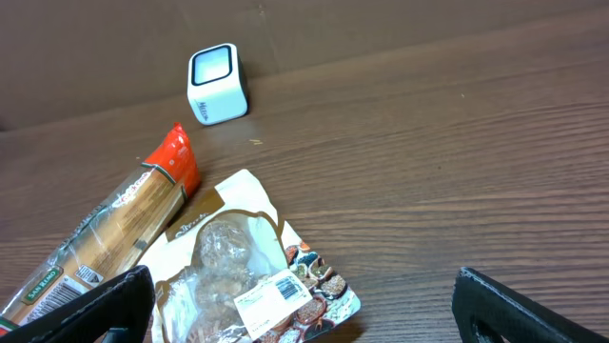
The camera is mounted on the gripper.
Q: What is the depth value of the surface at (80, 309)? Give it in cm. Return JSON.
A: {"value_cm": 6.6}
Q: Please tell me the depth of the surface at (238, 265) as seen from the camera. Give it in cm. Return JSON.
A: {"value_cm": 26.1}
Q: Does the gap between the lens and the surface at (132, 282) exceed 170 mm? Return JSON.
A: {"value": false}
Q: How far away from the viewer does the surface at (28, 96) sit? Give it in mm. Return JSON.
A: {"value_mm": 766}
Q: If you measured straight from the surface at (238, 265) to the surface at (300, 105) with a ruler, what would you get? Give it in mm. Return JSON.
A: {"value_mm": 300}
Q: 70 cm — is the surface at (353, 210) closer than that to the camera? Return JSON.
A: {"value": true}
